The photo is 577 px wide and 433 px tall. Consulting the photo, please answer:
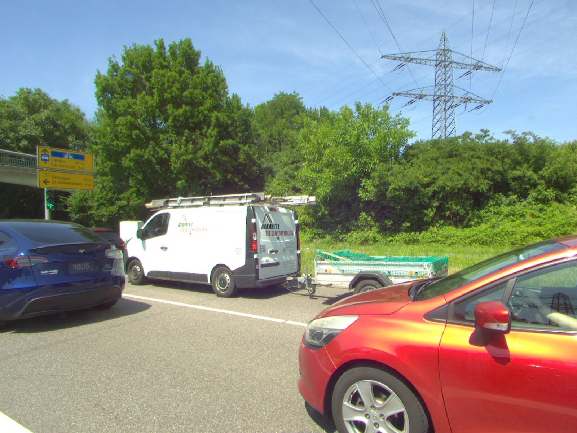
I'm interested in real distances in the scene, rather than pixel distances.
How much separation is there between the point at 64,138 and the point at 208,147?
21.4m

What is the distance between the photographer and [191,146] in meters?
22.7

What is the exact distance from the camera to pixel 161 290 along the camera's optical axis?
8.54 meters

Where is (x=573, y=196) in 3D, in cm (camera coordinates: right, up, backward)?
(1378, 92, -1645)

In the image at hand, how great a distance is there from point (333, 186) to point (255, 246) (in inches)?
502

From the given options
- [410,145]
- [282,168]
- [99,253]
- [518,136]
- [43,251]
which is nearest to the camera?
[43,251]

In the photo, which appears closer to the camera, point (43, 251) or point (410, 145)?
point (43, 251)

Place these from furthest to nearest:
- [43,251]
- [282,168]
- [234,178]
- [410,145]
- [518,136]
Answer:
[282,168]
[234,178]
[410,145]
[518,136]
[43,251]

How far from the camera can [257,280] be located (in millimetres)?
7209

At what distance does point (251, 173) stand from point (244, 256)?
62.6 feet

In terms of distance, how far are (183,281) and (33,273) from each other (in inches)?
140

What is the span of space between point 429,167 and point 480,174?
271 cm

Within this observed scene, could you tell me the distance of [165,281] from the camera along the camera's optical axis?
32.0 ft

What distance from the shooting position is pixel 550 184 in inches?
655

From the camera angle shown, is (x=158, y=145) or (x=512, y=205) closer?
(x=512, y=205)

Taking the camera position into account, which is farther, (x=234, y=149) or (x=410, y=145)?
(x=234, y=149)

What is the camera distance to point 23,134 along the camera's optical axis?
3255 centimetres

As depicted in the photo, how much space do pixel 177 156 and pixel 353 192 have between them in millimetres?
11399

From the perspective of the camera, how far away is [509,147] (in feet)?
56.3

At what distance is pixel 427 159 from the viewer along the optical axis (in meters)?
18.2

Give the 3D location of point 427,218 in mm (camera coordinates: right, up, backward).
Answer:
(6983, -78, -17484)

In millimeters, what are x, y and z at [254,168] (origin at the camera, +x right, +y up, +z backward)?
(-2503, 3391, -26413)

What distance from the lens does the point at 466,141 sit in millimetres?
19852
